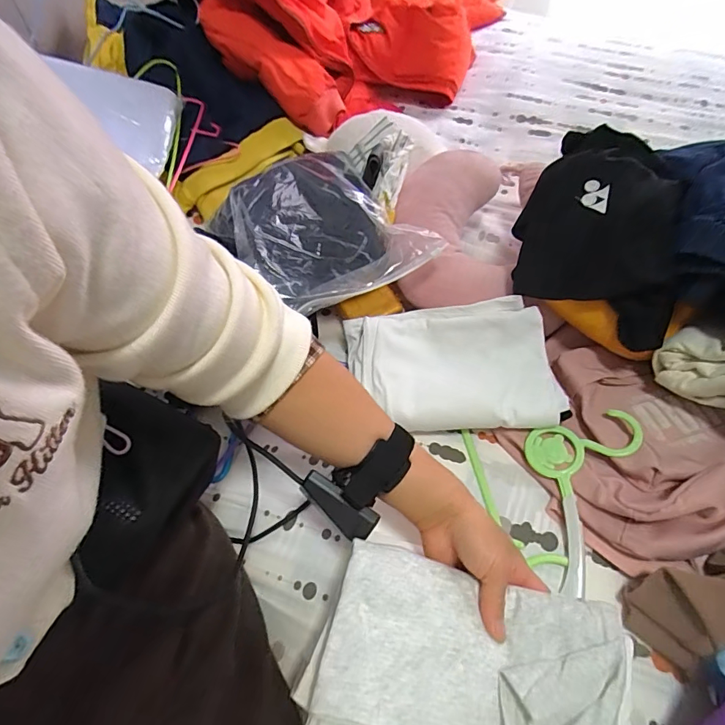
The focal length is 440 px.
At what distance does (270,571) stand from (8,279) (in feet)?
1.179

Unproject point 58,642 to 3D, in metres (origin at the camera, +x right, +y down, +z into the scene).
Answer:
(-0.188, 0.174, 0.276)

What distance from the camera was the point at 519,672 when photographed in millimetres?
299

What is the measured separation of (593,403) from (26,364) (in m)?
0.513

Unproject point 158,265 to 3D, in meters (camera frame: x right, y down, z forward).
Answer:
(-0.098, -0.047, 0.214)

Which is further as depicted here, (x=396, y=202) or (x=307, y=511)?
(x=396, y=202)

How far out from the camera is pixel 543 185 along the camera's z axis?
0.518 metres

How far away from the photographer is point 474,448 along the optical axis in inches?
19.26

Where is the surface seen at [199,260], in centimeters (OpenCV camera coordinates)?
(-8.8, -5.5, 24.1)

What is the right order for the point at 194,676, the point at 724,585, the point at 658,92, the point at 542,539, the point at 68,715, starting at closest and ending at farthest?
the point at 68,715 → the point at 194,676 → the point at 724,585 → the point at 542,539 → the point at 658,92

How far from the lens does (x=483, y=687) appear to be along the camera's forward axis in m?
0.300

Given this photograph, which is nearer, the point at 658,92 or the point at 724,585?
the point at 724,585

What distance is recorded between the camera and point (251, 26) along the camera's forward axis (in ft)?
2.221

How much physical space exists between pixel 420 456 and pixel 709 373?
1.100 ft

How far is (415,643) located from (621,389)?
1.244 feet

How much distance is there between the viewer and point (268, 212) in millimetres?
500

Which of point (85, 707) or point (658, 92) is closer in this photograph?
point (85, 707)

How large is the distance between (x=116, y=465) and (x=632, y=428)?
0.480 metres

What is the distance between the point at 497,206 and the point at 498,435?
41.2 centimetres

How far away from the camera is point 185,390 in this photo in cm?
28.4

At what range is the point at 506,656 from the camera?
12.50 inches

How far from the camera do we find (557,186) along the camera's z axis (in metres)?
0.503

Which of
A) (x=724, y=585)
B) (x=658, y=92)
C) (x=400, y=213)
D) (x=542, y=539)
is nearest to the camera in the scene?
(x=724, y=585)
